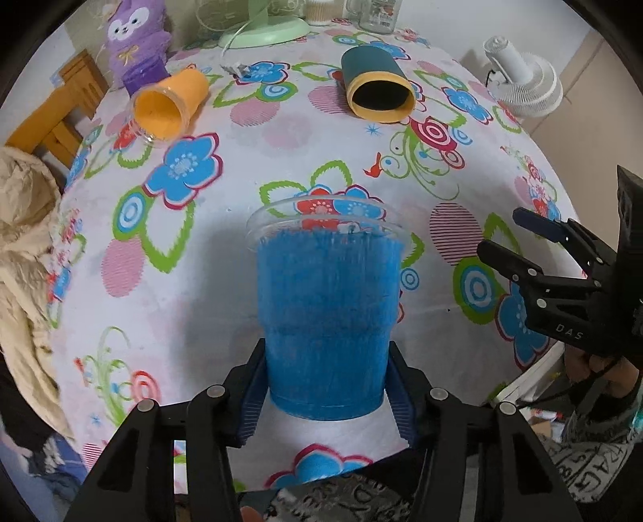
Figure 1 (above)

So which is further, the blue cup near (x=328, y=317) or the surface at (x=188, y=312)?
It's the surface at (x=188, y=312).
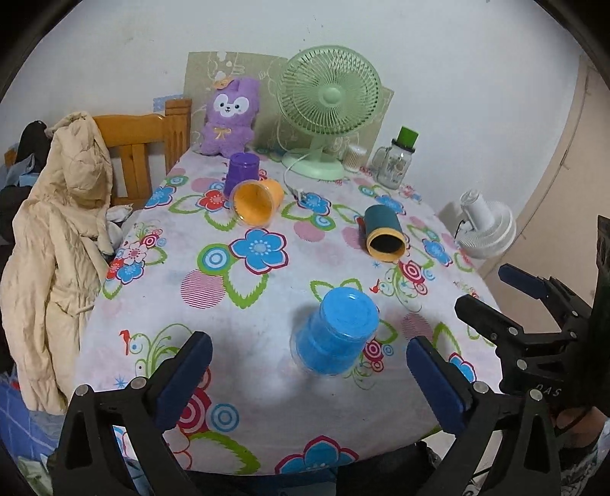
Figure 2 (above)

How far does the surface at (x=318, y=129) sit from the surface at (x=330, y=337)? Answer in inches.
approx 17.2 inches
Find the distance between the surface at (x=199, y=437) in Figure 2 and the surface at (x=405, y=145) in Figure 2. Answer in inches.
Around 28.3 inches, point to point.
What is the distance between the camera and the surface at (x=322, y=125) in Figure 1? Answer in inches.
About 8.0 inches from the camera.
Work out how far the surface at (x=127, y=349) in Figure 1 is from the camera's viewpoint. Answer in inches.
Around 5.7 inches.
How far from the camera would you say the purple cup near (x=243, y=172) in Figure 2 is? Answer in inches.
14.1 inches or so.
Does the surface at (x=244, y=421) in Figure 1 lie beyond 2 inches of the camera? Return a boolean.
true
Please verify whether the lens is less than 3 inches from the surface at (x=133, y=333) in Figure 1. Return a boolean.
false
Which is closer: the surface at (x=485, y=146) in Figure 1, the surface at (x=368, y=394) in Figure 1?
The surface at (x=368, y=394) in Figure 1 is closer.
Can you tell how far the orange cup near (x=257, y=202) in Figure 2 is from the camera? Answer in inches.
Estimated at 14.7 inches.
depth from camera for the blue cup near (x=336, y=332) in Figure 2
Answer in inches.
I'd say 7.0 inches.
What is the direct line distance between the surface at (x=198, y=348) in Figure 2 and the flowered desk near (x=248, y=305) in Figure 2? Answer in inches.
It's about 6.8 inches.
